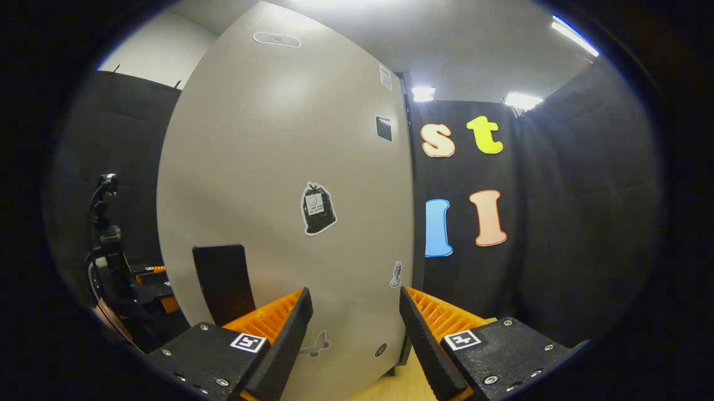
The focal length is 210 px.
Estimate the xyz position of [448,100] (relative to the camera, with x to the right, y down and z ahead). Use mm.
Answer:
(628, -773, 1103)

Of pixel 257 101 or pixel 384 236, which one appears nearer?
pixel 257 101

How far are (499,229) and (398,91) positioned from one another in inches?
33.41

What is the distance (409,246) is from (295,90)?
32.6 centimetres

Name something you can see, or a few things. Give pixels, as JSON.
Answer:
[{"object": "black handle", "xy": [223, 280]}]

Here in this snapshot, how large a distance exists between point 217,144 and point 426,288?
941 millimetres

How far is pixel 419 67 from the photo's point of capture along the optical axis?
47.46 inches

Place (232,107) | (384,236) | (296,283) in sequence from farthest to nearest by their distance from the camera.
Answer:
(384,236) → (296,283) → (232,107)

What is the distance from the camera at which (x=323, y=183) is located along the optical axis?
19.8 centimetres

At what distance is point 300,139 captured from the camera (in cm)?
17.8

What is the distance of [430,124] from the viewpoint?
1066mm

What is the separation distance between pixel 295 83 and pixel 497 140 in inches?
46.32

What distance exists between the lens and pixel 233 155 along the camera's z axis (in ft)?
0.416

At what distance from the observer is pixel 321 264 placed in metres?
0.189

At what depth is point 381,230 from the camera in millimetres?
276

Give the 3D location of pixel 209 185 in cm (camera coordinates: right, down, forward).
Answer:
(-10.2, -1.2, 11.2)

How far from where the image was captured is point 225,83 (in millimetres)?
112

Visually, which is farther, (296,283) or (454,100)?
(454,100)
